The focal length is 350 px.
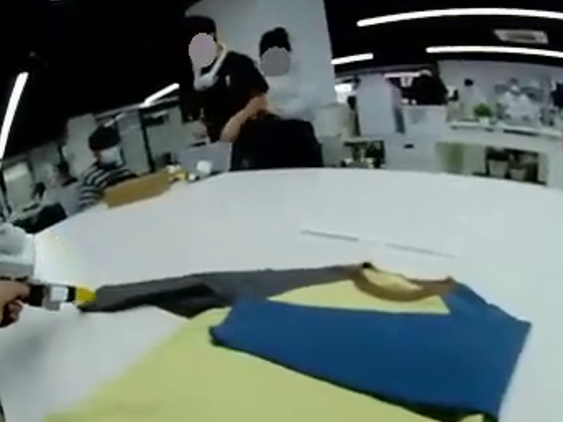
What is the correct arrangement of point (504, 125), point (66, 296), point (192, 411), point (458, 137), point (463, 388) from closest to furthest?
point (463, 388), point (192, 411), point (66, 296), point (458, 137), point (504, 125)

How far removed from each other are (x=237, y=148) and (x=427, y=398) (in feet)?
5.381

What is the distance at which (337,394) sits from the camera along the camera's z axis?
0.809 ft

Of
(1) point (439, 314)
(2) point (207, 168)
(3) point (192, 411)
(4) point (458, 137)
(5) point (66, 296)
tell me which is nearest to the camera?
(3) point (192, 411)

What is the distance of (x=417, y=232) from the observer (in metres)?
0.570

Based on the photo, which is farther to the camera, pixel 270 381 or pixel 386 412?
pixel 270 381

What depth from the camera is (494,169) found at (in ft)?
13.598

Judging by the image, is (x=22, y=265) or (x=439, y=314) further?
(x=22, y=265)

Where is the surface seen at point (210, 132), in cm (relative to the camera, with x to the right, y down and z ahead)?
(-37.5, -43.7, 183.0)

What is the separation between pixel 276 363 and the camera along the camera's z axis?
0.296 metres

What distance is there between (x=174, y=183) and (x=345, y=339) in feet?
5.184

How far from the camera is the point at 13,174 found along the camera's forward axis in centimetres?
403.8

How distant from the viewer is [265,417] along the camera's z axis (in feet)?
0.773

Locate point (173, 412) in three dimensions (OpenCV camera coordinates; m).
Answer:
(-0.097, 0.168, 0.253)

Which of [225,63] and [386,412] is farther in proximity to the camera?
[225,63]

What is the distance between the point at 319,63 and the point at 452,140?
65.25 inches

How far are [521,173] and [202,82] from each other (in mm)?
4207

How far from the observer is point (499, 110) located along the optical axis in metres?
4.912

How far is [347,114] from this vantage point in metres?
2.707

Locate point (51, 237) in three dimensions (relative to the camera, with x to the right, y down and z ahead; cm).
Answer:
(-99.0, 4.7, 127.6)

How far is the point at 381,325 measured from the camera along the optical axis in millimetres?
318

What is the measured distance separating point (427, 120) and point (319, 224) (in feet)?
6.570

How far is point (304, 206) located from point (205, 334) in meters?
0.509
